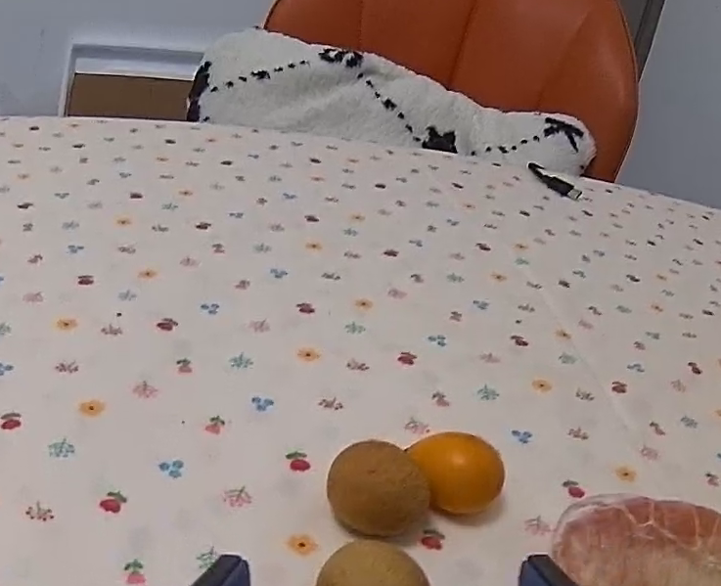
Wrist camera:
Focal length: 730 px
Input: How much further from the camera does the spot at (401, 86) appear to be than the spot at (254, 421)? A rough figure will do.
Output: 0.61 meters
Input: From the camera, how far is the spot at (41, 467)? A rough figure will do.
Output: 0.19 meters
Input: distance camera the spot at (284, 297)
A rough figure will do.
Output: 0.29 meters
